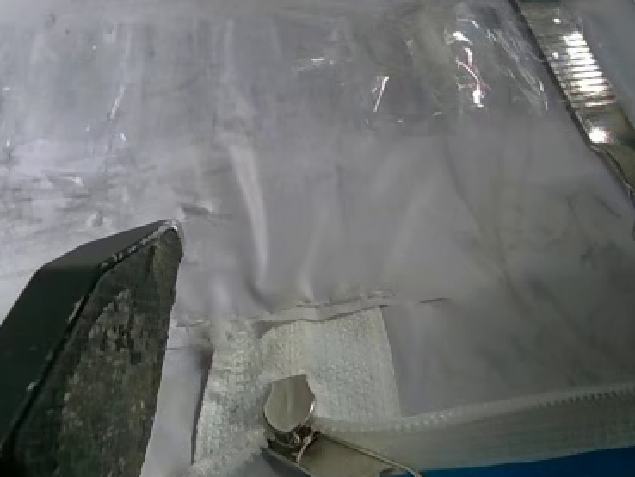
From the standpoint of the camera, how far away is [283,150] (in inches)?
4.73

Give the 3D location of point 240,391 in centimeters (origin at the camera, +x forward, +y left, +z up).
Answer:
(9.4, 1.0, -2.0)

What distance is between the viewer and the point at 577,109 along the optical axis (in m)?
0.126

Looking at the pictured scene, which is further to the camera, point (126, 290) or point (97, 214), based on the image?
point (97, 214)

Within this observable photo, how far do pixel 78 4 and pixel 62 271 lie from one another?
3.58 inches

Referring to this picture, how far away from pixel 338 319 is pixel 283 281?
10mm

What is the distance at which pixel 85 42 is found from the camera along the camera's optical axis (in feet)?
0.456

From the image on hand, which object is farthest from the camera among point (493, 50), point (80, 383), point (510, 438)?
point (493, 50)

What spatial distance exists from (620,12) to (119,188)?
111 millimetres

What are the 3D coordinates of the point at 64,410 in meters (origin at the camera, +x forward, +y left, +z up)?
(0.064, 0.022, -0.015)

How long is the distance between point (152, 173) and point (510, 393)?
6.6 cm

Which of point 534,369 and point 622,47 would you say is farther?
point 622,47

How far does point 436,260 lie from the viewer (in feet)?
0.347

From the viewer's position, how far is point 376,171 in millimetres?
117

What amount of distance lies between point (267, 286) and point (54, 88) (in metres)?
0.060

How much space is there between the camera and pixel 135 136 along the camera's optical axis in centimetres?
12.2

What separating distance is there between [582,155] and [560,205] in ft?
0.043

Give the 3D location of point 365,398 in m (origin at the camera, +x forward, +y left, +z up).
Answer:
(0.093, -0.006, -0.021)

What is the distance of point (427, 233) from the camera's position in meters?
0.109

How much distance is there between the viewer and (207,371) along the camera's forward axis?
0.096 m

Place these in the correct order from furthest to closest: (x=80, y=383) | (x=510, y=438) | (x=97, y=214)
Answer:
(x=97, y=214), (x=510, y=438), (x=80, y=383)

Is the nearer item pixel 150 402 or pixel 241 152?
pixel 150 402

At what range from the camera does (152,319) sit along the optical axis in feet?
0.298
